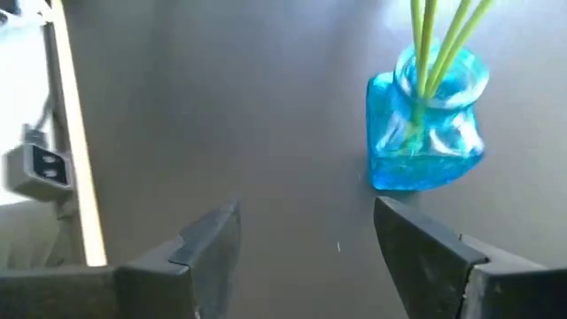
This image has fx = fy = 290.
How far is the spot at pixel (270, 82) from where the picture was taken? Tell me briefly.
I'd say 34.2 cm.
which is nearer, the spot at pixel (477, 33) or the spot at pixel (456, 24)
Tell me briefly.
I'd say the spot at pixel (456, 24).
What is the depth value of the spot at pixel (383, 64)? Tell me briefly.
32.8 cm from the camera.
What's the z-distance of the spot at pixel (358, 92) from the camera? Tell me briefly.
Looks like 31.6 cm.
